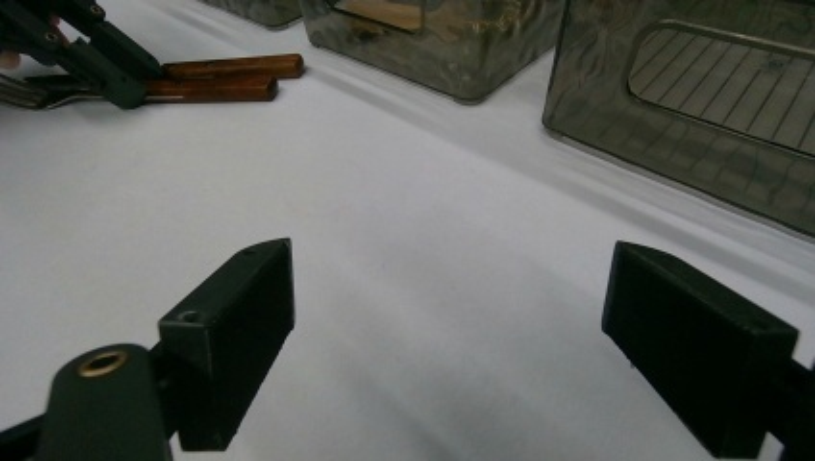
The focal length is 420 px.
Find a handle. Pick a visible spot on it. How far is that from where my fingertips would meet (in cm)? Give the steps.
Where the fingertips would meet: pixel (439, 262), depth ≈ 11.2 cm
Handle: pixel (252, 87), depth ≈ 24.7 cm
Forward = object depth - fingertip depth = 24.7 - 11.2 = 13.5 cm
Right of the fingertips ≈ -10.0 cm
Down from the fingertips ≈ -9.4 cm
Straight-line distance = sqrt(forward^2 + right^2 + down^2) = sqrt(13.5^2 + (-10.0)^2 + (-9.4)^2) = 19.3 cm
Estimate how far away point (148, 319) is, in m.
0.16
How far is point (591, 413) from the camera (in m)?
0.12
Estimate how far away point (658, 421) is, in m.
0.12
